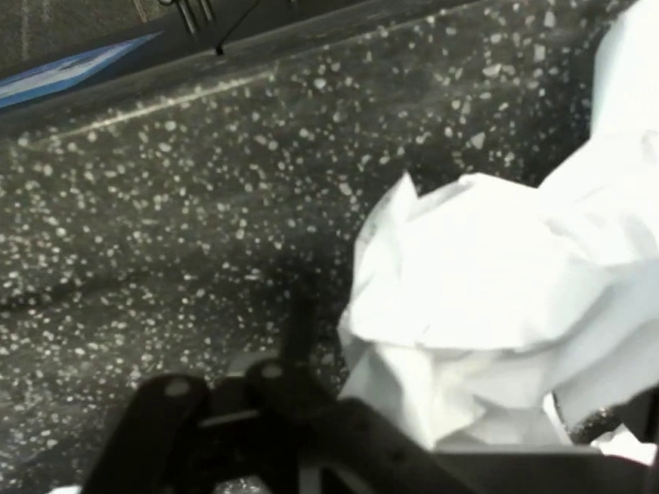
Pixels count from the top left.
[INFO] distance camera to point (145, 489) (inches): 3
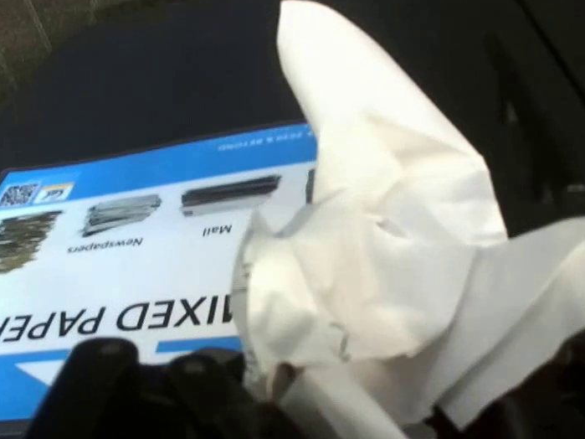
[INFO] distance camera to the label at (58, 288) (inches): 12
